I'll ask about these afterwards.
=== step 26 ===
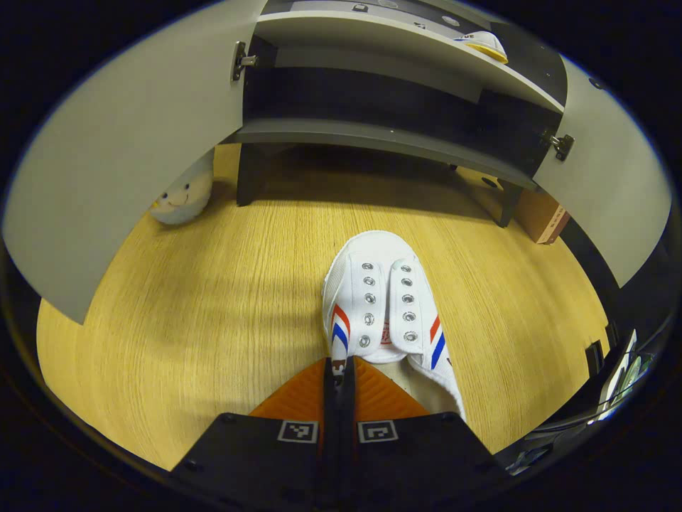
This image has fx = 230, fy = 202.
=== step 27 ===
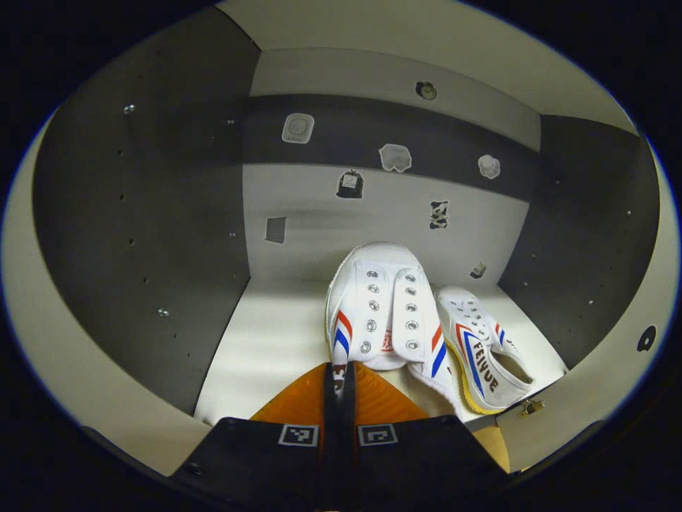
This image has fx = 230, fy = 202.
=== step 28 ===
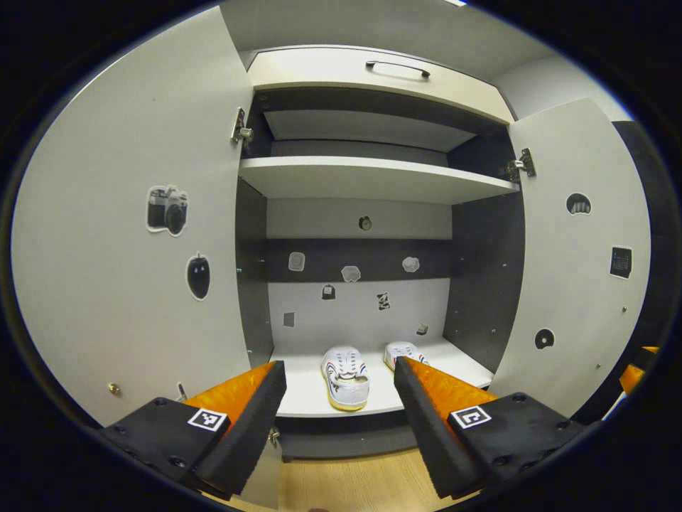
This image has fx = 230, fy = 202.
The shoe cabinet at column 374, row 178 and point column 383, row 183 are 0.03 m apart.
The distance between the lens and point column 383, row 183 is 0.41 m.
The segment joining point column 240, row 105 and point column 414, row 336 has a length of 0.74 m.
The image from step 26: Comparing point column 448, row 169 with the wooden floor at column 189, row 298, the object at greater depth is point column 448, row 169.
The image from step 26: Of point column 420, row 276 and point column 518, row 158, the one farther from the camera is point column 518, row 158.
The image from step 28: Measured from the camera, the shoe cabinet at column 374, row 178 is 0.38 m away.
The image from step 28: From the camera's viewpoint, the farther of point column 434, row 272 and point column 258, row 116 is point column 434, row 272.
